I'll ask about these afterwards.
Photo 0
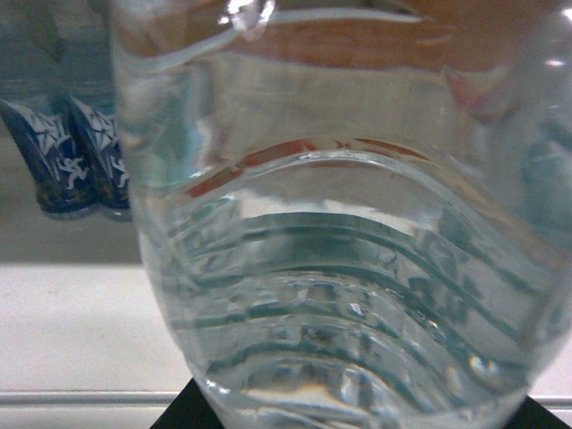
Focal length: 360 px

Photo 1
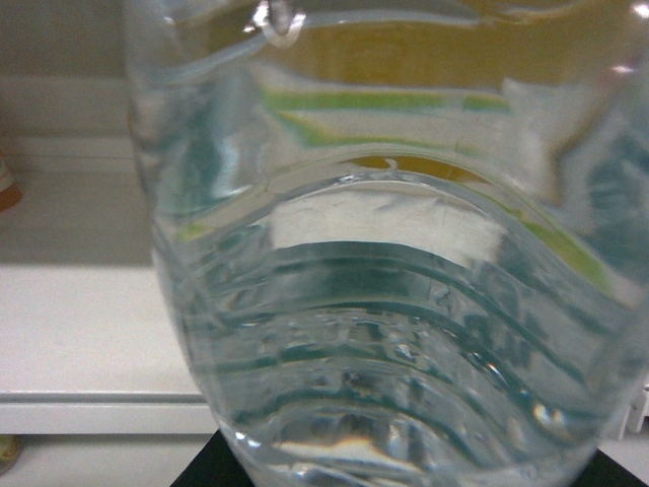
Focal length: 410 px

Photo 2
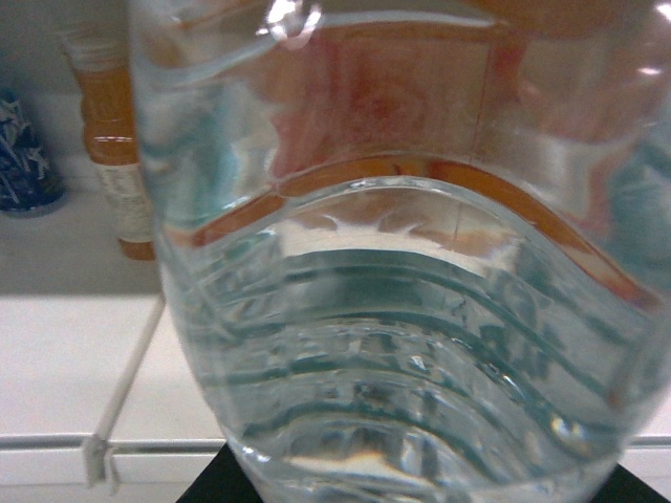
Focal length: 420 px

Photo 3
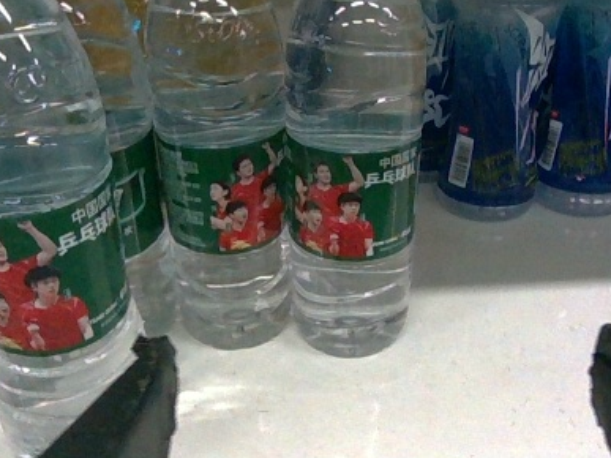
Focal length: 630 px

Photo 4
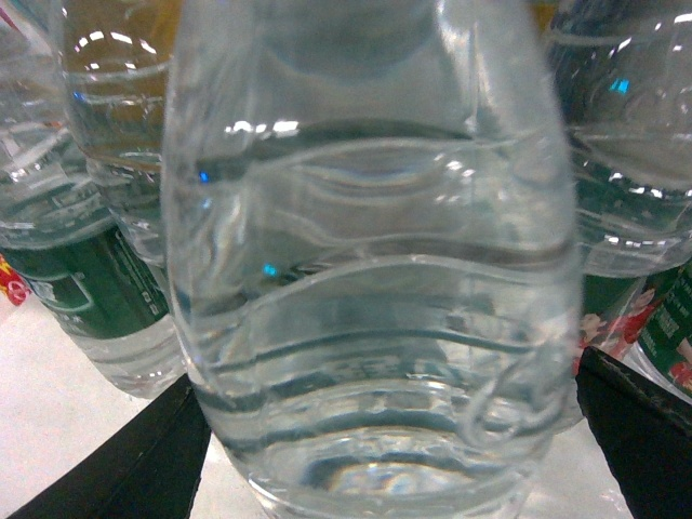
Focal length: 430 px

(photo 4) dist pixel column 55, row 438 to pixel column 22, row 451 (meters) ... 0.017
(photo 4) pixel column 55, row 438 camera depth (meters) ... 0.233
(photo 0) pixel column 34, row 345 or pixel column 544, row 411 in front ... pixel column 544, row 411
